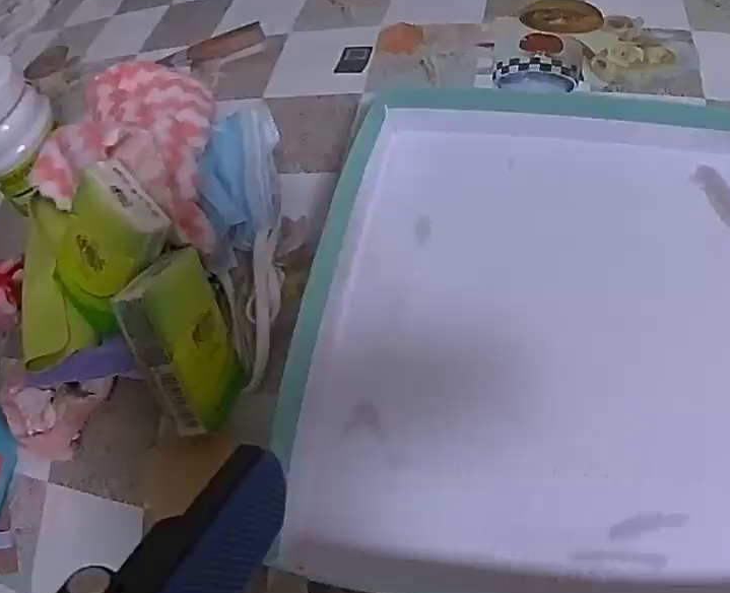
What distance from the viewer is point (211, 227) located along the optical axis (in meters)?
0.282

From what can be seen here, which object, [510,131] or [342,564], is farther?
[510,131]

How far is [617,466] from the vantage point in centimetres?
22.5

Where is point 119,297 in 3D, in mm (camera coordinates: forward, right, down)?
(231, -97, 1)

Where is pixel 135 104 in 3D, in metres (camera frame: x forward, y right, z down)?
(0.313, -0.130, -0.099)

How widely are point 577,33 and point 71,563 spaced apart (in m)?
0.413

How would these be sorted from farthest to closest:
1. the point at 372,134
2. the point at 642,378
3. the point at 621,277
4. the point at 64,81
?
the point at 64,81 > the point at 372,134 > the point at 621,277 > the point at 642,378

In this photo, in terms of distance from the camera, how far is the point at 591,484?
0.225 metres

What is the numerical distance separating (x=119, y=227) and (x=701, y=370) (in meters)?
0.251

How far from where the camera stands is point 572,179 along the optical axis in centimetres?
29.4

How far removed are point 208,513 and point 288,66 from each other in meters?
0.353

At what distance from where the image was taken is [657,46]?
1.083ft

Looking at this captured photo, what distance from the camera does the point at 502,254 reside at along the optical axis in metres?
0.283

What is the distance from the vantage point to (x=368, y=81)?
0.364m

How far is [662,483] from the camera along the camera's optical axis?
0.712ft

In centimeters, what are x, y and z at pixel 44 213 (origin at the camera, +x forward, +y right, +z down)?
(29.7, -17.3, -3.9)

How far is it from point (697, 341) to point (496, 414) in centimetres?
9.3

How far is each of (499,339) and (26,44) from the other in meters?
0.542

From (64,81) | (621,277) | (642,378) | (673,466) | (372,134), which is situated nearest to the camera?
(673,466)

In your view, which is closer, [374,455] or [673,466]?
[673,466]

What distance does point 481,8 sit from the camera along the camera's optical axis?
1.239 feet

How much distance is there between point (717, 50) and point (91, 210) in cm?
35.8
